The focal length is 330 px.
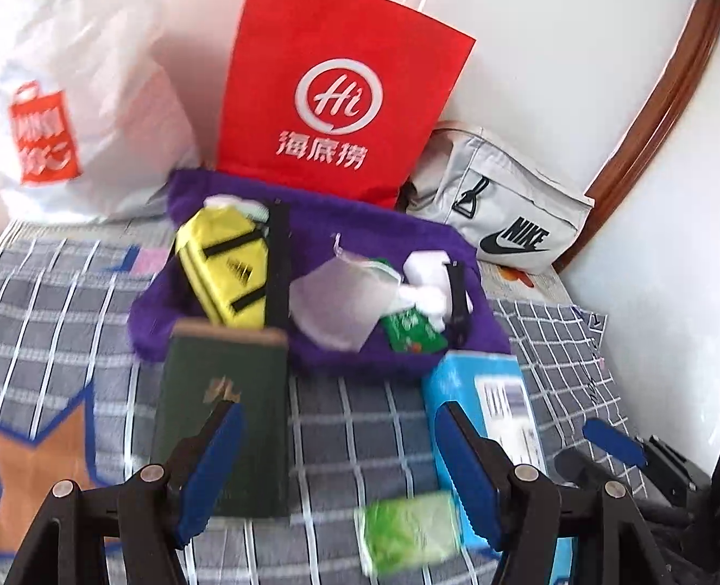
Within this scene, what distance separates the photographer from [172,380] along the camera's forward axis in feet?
0.549

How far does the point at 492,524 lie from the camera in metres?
0.061

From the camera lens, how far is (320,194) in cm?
38.1

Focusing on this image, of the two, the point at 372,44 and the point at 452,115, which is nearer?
the point at 372,44

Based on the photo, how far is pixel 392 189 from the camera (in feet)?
1.318

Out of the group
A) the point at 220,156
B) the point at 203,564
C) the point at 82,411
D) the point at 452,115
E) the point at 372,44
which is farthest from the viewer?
the point at 452,115

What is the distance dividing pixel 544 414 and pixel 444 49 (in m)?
0.416

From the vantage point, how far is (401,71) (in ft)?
0.927

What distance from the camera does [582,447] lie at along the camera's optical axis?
1.081 feet

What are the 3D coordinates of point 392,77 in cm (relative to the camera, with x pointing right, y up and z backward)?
(3.6, 21.8, -28.8)

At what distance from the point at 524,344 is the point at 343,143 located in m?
0.334

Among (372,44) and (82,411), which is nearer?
(82,411)

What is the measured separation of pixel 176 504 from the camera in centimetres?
5.8

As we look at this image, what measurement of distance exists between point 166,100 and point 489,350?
1.336ft

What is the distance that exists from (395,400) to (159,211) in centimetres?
30.9

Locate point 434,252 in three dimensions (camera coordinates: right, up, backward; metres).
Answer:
(0.087, 0.047, -0.383)

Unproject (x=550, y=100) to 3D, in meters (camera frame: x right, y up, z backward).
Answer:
(0.333, 0.338, -0.438)

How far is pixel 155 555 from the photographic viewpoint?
0.040m

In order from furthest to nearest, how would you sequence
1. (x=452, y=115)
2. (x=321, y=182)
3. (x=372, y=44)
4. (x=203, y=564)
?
(x=452, y=115) → (x=321, y=182) → (x=372, y=44) → (x=203, y=564)

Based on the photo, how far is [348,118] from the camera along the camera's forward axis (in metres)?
0.318

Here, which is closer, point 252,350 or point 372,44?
point 252,350

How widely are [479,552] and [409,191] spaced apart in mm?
433

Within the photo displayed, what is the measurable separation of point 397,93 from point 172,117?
227 millimetres
